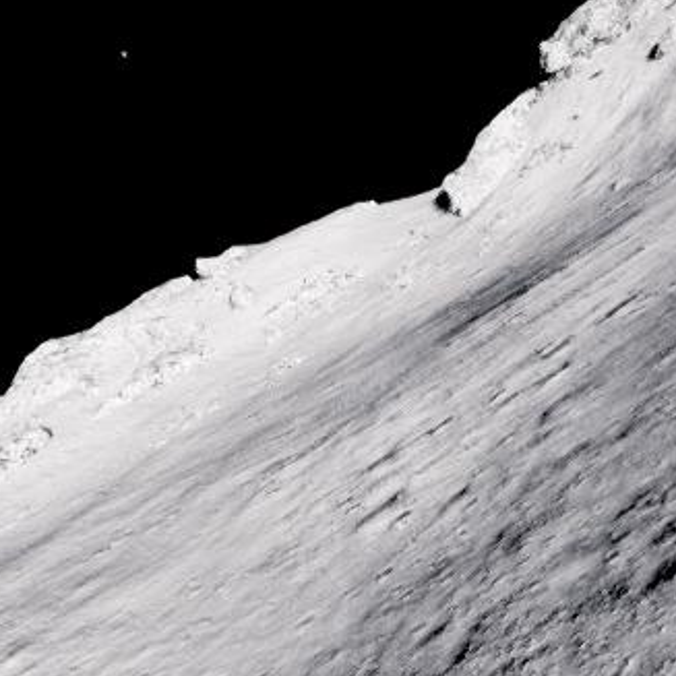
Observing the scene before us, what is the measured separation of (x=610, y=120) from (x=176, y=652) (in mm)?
54993

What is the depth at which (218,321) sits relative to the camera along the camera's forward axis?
229ft

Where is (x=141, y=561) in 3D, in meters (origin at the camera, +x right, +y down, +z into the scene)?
(-7.88, 8.99, 25.15)

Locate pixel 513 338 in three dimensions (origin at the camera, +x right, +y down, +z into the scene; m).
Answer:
(5.94, 0.19, 22.87)

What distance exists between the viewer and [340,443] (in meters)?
24.7

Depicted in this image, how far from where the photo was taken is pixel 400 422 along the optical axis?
73.9 ft

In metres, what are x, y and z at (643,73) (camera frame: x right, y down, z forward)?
(24.77, -20.70, 58.64)

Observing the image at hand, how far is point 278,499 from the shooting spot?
2324 centimetres

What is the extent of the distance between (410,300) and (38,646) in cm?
3729

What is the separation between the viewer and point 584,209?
46992 mm

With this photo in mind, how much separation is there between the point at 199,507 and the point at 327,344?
27.6 metres

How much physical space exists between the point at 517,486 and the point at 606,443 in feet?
6.59

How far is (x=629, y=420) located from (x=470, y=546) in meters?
3.93

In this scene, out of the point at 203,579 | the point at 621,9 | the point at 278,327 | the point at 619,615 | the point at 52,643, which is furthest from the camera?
the point at 621,9

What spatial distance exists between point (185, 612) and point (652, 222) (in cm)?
2234

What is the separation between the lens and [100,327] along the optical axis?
79.9 metres

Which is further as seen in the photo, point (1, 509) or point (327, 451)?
point (1, 509)

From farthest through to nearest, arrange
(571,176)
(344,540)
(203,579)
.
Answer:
(571,176) → (203,579) → (344,540)

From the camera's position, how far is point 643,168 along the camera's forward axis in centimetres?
4680

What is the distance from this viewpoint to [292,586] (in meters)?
16.5

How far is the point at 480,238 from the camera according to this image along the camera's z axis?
2262 inches

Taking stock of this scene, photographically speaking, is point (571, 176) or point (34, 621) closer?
point (34, 621)

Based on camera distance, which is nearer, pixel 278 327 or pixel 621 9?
pixel 278 327
